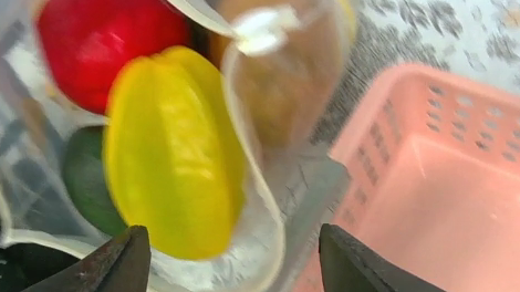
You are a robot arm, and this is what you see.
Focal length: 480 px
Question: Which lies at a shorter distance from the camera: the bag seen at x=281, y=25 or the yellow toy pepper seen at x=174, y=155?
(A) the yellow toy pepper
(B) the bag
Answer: B

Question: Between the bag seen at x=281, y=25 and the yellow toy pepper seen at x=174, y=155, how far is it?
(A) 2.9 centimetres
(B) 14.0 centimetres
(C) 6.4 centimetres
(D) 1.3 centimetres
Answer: C

